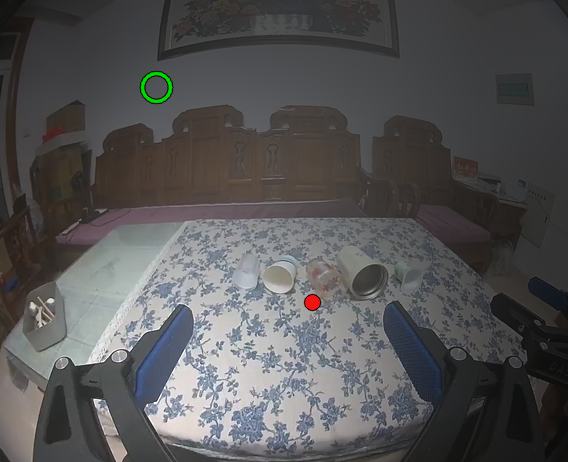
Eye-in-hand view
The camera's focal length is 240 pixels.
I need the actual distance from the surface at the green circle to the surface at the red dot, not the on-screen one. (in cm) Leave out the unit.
184
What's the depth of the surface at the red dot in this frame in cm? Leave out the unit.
49
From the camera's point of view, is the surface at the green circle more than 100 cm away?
Yes.
